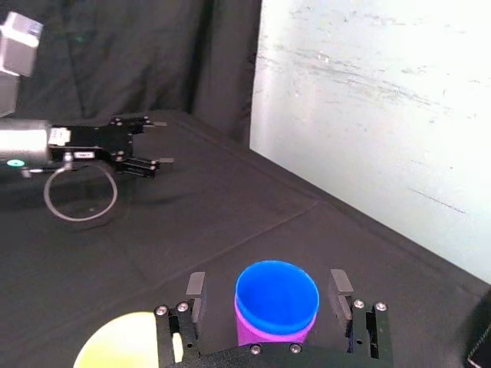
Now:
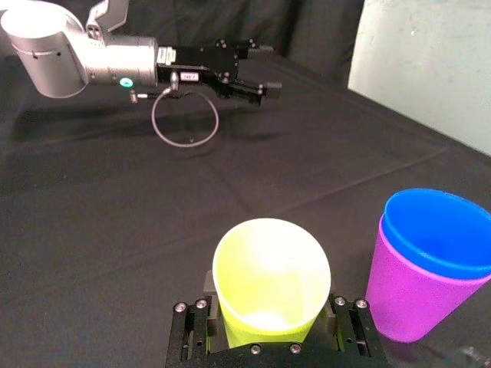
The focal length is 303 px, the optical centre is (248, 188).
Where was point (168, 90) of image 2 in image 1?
[61, 169]
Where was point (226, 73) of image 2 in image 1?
[120, 152]
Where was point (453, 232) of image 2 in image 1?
[294, 292]
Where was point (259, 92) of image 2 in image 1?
[152, 168]
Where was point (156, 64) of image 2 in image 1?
[49, 145]
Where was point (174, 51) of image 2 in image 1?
[68, 132]
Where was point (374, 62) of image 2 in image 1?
[271, 116]
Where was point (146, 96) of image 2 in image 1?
[41, 170]
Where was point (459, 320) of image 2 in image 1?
hidden
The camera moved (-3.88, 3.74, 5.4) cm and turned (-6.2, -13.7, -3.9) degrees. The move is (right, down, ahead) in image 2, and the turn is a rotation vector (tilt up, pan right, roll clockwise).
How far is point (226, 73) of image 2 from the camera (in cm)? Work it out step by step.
Match in image 1: (120, 152)
Lens distortion: small
Corrected for the turn = (120, 152) rotated by (6.2, 13.7, 3.9) degrees = (201, 116)
Shift in y = 116 - 73 = 43 px
Pixels from centre = 116 - 188 = -72 px
Depth = (focal length * move down - pixels from centre * move ahead) / shift = (303 * 3.74 - (-72) * 5.4) / 43 = (1133.22 - (-388.8)) / 43 = 1522.02 / 43 = 35.4 cm
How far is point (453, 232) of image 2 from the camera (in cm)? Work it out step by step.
Match in image 1: (294, 292)
Lens distortion: small
Corrected for the turn = (294, 292) rotated by (6.2, 13.7, 3.9) degrees = (363, 267)
Shift in x = 363 - 453 = -90 px
Pixels from centre = 363 - 248 = 115 px
Depth = (focal length * move right - pixels from centre * move ahead) / shift = (303 * (-3.88) - 115 * 5.4) / (-90) = (-1175.64 - 621) / (-90) = -1796.64 / (-90) = 20.0 cm
